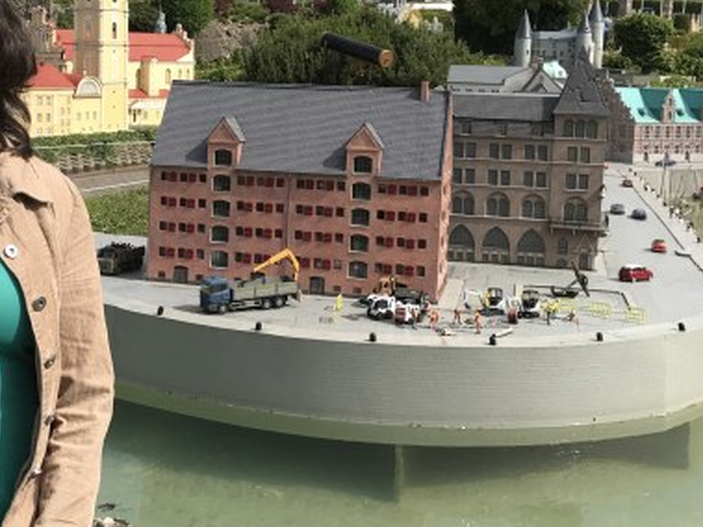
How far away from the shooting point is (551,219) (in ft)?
99.0

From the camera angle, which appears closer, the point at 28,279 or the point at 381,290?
the point at 28,279

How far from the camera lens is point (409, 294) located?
25651 millimetres

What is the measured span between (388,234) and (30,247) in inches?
921

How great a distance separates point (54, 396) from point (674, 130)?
66294mm

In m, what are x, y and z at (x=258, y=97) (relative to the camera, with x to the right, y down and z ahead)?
(-2.45, -4.39, 27.38)

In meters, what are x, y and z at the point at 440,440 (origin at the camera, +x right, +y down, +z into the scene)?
(1.83, 3.68, 22.47)

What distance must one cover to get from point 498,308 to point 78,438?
22.2m

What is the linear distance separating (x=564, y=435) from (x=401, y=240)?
6187mm

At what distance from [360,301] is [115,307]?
19.8ft

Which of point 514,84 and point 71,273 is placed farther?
point 514,84

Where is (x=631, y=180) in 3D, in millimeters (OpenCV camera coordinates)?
(12662, -3803, 48838)

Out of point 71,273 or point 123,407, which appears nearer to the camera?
point 71,273

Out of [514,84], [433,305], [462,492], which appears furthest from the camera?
[514,84]

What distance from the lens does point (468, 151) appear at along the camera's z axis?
30.6 m

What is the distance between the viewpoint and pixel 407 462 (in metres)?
21.9

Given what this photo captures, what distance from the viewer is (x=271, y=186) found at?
1049 inches

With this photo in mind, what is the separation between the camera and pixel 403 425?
74.0ft

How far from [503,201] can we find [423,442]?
1029 centimetres

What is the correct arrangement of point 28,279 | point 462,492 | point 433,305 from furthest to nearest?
point 433,305 > point 462,492 > point 28,279

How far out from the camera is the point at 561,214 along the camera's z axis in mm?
30102

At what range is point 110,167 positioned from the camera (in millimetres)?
48444

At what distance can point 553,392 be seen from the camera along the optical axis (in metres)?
22.7
